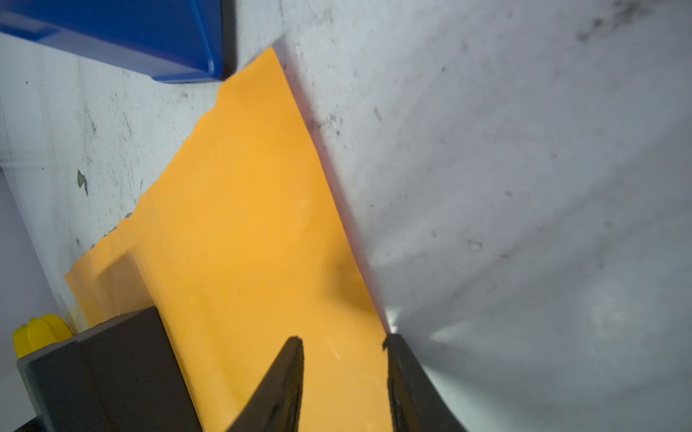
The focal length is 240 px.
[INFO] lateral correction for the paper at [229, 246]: Left 0.062 metres
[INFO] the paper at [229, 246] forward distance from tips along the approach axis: 0.053 metres
